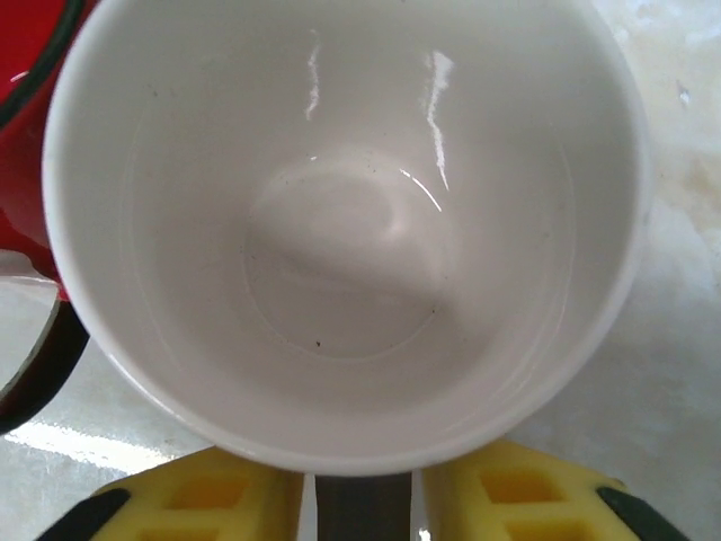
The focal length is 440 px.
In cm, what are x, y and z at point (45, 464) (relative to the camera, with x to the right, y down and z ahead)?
(-9.6, 5.8, 13.4)

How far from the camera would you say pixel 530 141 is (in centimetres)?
8.4

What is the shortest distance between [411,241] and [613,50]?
7.5 centimetres

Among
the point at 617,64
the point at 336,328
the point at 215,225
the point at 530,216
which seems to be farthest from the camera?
the point at 336,328

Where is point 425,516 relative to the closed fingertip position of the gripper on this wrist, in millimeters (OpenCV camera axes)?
(19, 39, 43)

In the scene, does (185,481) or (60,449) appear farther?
(60,449)

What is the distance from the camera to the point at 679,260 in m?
0.152

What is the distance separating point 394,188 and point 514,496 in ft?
0.292

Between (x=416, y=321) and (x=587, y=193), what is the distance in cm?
6.7

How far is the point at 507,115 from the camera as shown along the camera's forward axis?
8.7cm

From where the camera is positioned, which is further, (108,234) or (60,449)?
(60,449)

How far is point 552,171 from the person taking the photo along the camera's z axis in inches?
3.15

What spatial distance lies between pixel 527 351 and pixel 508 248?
0.102 feet

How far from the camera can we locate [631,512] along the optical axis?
0.190 feet

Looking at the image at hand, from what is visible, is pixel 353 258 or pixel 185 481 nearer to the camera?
pixel 185 481

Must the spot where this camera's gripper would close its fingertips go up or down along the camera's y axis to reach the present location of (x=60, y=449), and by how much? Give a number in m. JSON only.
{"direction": "down", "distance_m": 0.018}

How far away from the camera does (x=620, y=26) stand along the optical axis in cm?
16.5

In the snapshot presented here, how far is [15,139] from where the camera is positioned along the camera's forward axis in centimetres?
6.4

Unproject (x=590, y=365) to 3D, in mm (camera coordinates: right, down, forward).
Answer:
(76, 30, 146)

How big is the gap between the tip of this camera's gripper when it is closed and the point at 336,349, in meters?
0.038

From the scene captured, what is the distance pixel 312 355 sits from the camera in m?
0.126

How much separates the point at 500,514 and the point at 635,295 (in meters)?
0.121

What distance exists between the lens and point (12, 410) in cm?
8.5

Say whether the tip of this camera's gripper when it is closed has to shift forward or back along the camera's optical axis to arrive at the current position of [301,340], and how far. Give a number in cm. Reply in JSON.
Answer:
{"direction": "forward", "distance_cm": 3.5}

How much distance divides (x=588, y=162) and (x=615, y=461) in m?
0.114

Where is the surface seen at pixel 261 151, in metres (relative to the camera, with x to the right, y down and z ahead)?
(-0.026, -0.032, 0.116)

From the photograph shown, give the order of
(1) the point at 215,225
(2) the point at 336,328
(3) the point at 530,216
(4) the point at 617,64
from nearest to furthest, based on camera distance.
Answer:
(4) the point at 617,64, (3) the point at 530,216, (1) the point at 215,225, (2) the point at 336,328
